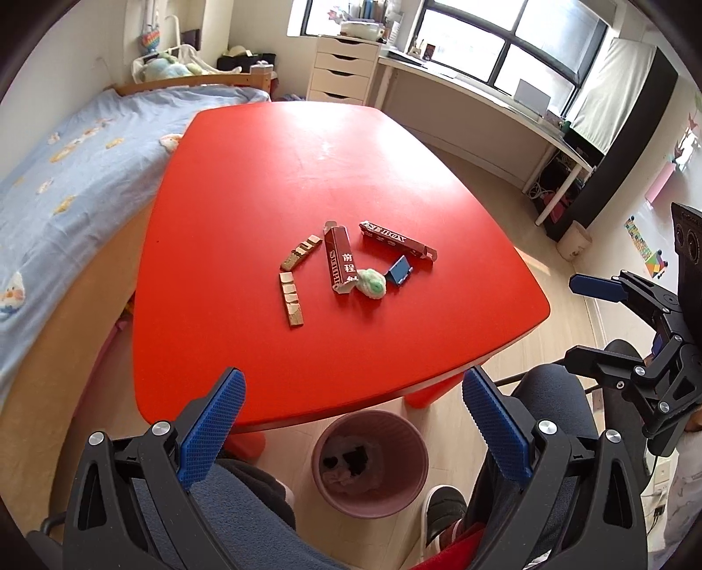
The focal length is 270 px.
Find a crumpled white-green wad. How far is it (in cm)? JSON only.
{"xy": [372, 284], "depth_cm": 25.3}
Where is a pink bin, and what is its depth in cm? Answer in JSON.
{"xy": [369, 462], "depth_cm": 55.4}
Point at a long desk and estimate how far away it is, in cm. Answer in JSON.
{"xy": [488, 99], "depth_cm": 99.8}
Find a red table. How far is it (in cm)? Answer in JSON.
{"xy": [272, 184], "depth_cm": 34.0}
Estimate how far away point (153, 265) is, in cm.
23.0
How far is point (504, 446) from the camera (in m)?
0.07
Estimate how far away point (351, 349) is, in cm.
23.0
